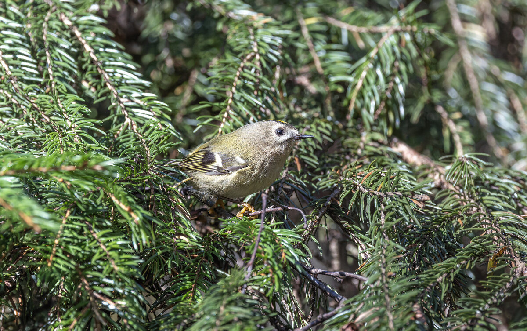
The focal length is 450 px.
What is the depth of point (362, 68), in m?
0.266
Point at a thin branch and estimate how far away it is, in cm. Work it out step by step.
Location: (107, 81)
Edges: (63, 12), (150, 156)
Size in the image = √((150 - 63)² + (156 - 12)²) = 168 px
Physical size ≈ 8.3 cm
Distance from the camera = focal length · physical size / size in the image = 450 · 8.3 / 168 = 22.2 cm
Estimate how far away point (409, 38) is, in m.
0.267
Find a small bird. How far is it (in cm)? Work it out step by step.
Location: (240, 161)
Edges: (190, 184), (311, 135)
Size in the image = √((311 - 190)² + (184 - 135)²) = 131 px
Physical size ≈ 7.7 cm
Distance from the camera = focal length · physical size / size in the image = 450 · 7.7 / 131 = 26.5 cm
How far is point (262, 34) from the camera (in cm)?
25.7
